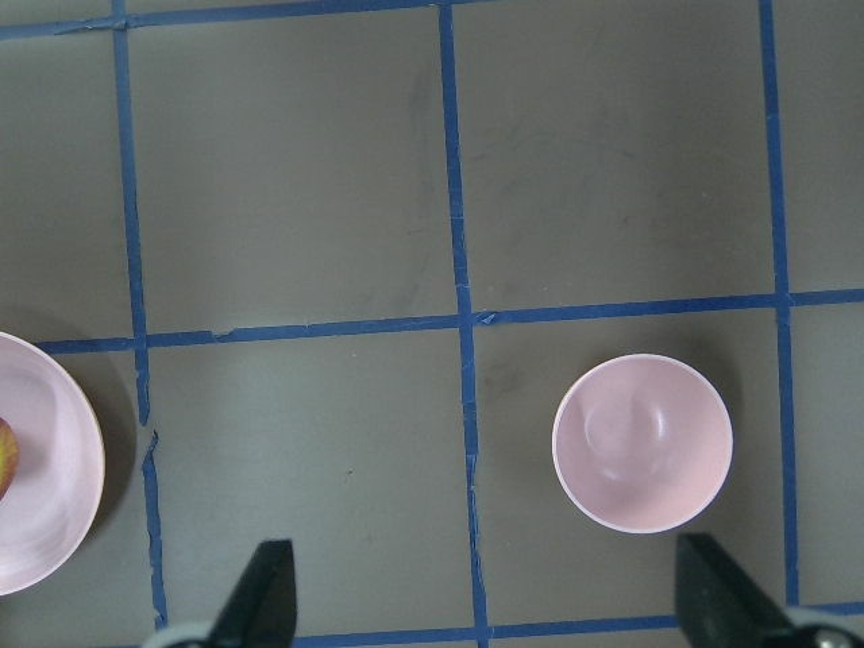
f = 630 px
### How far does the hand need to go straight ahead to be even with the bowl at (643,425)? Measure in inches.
11.7

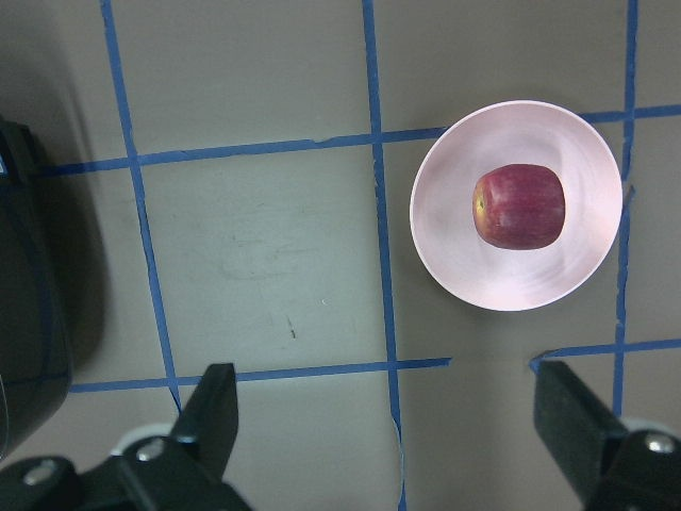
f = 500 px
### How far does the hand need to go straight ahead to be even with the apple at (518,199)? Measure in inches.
10.4

